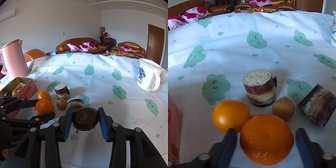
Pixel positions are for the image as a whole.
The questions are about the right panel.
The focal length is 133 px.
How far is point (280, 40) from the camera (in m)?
0.30
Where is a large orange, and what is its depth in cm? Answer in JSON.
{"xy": [267, 139], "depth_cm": 9.9}
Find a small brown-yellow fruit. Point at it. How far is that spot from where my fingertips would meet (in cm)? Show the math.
Where the fingertips would meet: pixel (265, 132), depth ~ 13.1 cm
Small brown-yellow fruit: pixel (283, 110), depth ~ 14.0 cm
Forward = object depth - fingertip depth = 14.0 - 13.1 = 0.9 cm
Right of the fingertips ~ 1.9 cm
Down from the fingertips ~ -2.2 cm
Distance = sqrt(forward**2 + right**2 + down**2) = sqrt(0.9**2 + 1.9**2 + (-2.2)**2) = 3.0 cm
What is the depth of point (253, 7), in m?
2.59
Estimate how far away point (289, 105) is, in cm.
14.4
